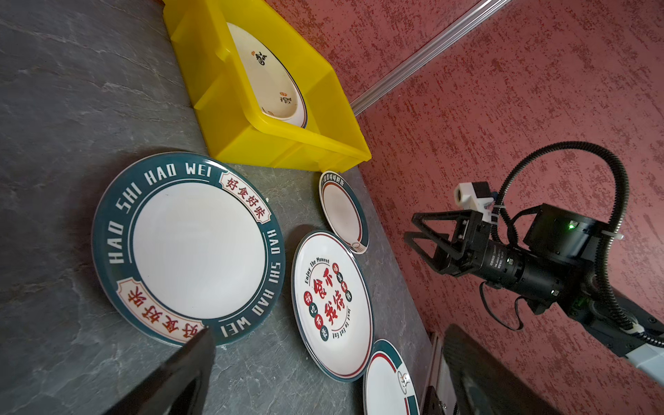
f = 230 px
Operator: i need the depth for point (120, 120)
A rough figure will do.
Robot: 9 inches.
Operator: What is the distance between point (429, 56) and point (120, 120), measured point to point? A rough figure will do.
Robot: 31 inches.
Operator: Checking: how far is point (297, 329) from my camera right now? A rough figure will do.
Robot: 12 inches.
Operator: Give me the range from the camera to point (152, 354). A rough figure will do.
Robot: 7 inches.
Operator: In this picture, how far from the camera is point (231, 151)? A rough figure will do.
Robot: 11 inches.
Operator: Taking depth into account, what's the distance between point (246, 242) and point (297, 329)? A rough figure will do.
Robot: 5 inches.
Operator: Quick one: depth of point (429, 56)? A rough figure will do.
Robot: 28 inches.
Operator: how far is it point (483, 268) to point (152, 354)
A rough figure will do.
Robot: 15 inches.
